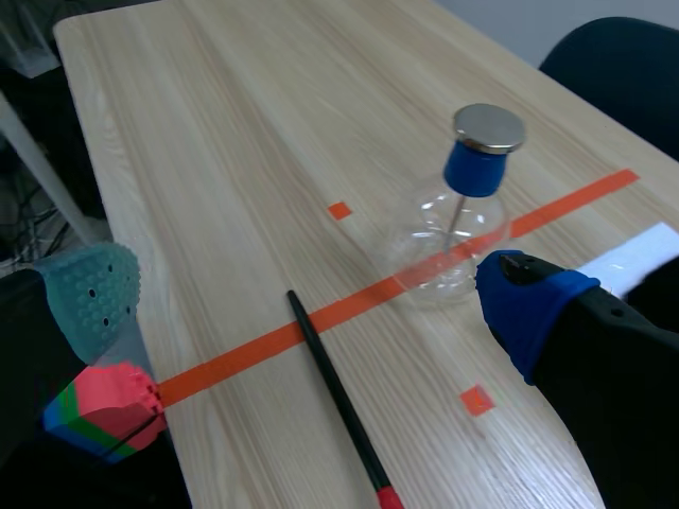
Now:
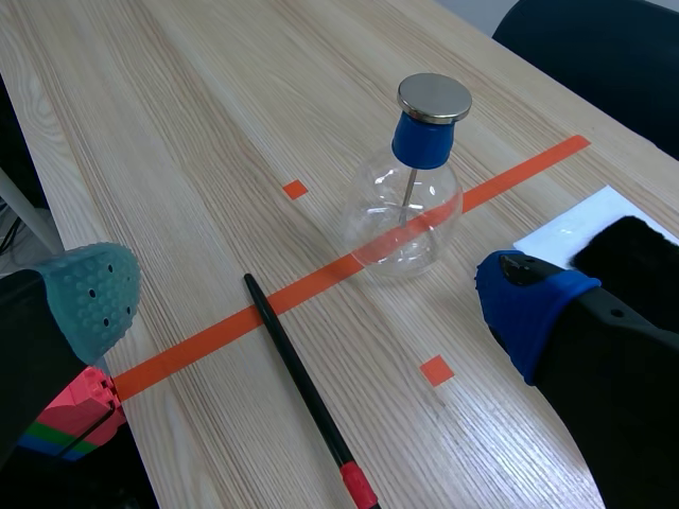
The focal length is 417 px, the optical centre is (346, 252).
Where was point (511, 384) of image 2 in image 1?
[553, 420]
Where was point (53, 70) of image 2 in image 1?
[118, 88]
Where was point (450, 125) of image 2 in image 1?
[504, 155]
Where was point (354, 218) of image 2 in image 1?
[398, 242]
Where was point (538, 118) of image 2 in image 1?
[585, 150]
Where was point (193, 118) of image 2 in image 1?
[244, 137]
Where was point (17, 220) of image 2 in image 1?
[66, 224]
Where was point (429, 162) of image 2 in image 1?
[480, 190]
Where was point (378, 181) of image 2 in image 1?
[424, 207]
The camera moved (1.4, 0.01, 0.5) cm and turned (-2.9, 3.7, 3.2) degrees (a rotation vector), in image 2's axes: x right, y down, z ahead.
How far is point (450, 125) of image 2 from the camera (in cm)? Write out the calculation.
In image 1: (504, 155)
Lens distortion: small
With the camera's turn undone = (504, 155) rotated by (2.9, -3.7, -3.2) degrees = (470, 127)
Disparity in x = 470 - 450 = 20 px
Pixels from centre = 470 - 346 = 124 px
Depth = (focal length · move right - pixels from centre · move ahead) / disparity = (417 · 1.4 - 124 · 0.5) / 20 = (583.8 - 62) / 20 = 521.8 / 20 = 26.1 cm
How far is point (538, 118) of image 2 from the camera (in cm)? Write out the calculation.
In image 1: (585, 150)
Lens distortion: small
With the camera's turn undone = (585, 150) rotated by (2.9, -3.7, -3.2) degrees = (547, 119)
Disparity in x = 547 - 538 = 9 px, too small to triangulate
Estimated depth ≈ 49.8 cm
